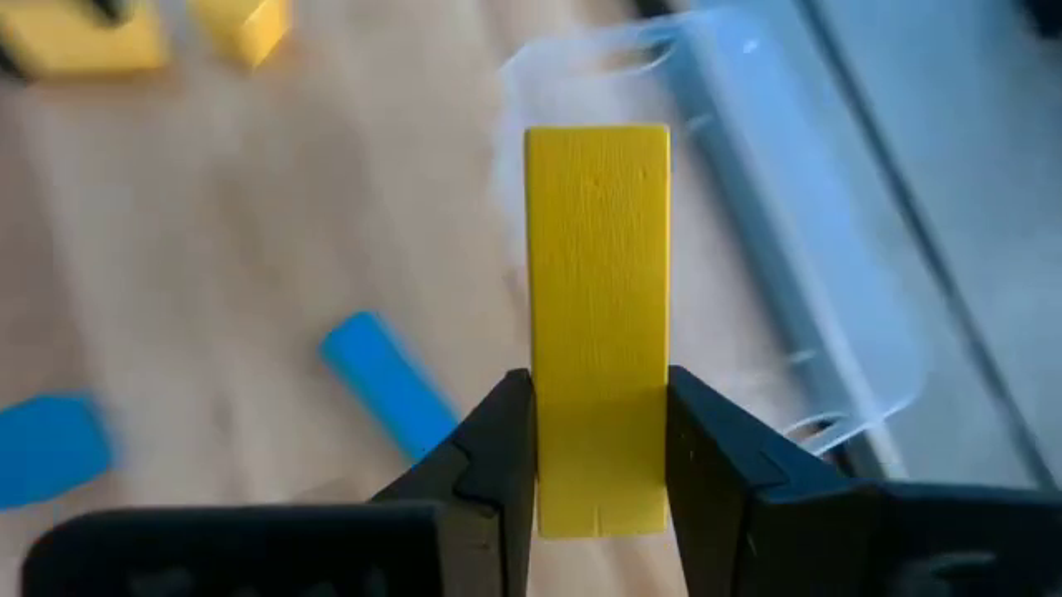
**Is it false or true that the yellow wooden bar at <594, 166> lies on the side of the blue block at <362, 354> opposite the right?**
False

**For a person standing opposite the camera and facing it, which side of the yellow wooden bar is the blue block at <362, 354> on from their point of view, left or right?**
Right

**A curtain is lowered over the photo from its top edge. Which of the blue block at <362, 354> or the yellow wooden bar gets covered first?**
The yellow wooden bar

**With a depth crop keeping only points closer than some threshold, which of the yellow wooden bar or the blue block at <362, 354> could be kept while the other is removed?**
The yellow wooden bar

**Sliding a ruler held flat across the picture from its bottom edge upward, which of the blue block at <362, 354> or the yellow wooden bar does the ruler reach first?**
The blue block

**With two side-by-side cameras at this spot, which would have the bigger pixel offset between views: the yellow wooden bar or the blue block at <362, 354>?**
The yellow wooden bar

